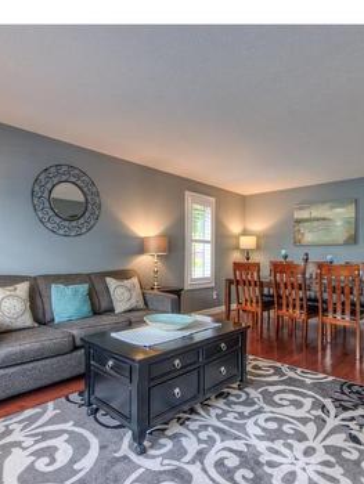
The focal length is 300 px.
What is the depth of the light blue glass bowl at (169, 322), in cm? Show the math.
Edge pixels: (143, 318), (194, 321)
Physical size ≈ 38.2 cm
Size in the image = sqrt((194 - 143)^2 + (321 - 318)^2) = 51 px
Depth = focal length * physical size / size in the image = 300 * 38.2 / 51 = 224.7 cm
